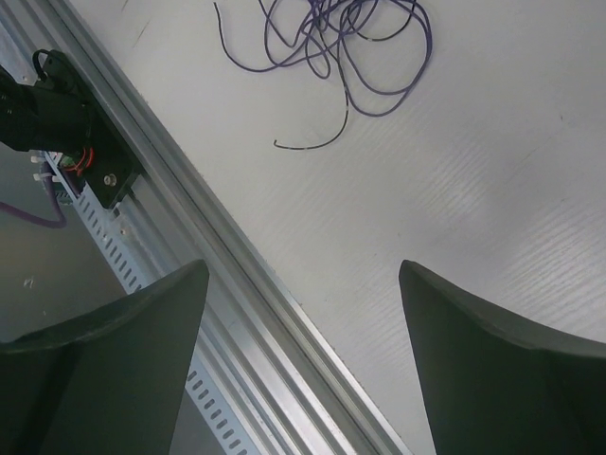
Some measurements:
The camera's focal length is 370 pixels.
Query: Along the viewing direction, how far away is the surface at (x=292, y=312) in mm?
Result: 315 mm.
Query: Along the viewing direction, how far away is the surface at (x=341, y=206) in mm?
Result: 288 mm.
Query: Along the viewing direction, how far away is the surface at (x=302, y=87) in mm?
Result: 296 mm.
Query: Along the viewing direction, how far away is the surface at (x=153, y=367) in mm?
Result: 100 mm.
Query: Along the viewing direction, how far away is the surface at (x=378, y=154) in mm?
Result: 272 mm.
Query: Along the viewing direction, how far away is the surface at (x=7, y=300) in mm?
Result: 531 mm.
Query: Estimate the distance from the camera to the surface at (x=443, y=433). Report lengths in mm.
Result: 105 mm.
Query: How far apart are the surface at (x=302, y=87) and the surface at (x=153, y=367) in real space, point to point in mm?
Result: 252 mm.
